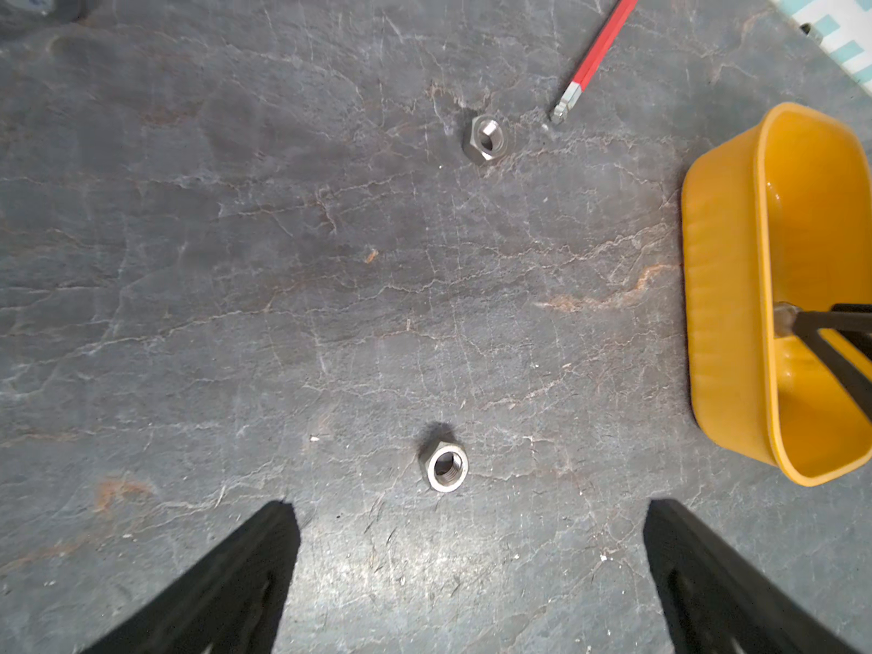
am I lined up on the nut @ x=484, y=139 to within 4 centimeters nope
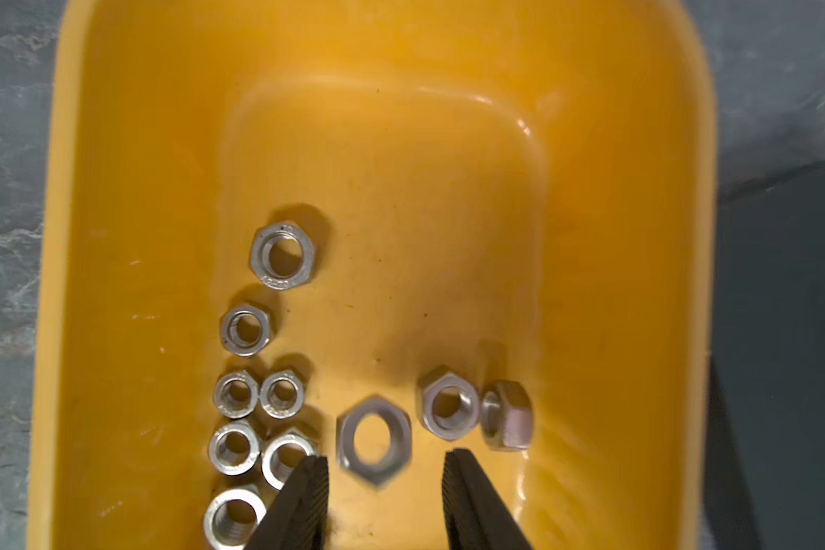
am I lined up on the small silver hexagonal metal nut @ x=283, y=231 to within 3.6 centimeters nope
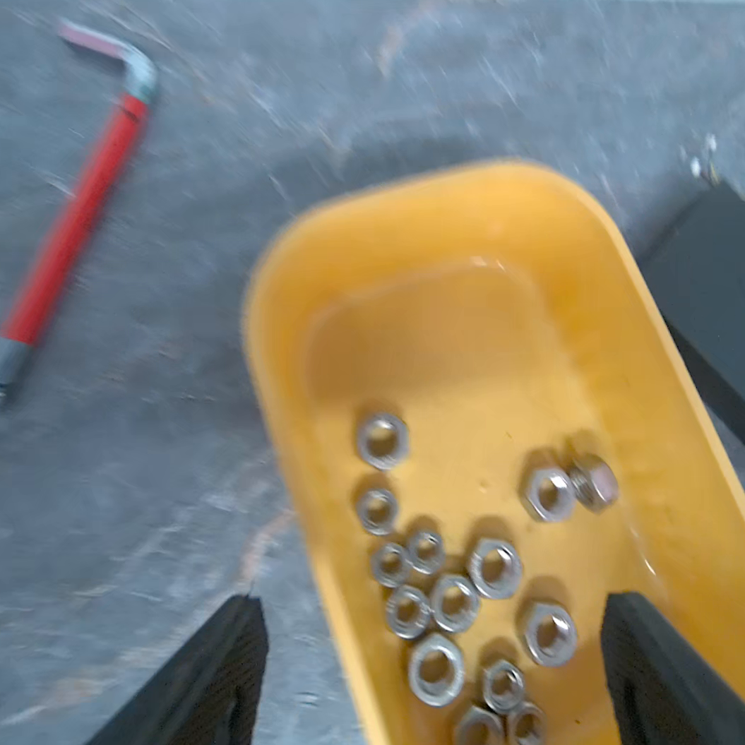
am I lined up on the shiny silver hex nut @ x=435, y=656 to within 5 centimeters nope
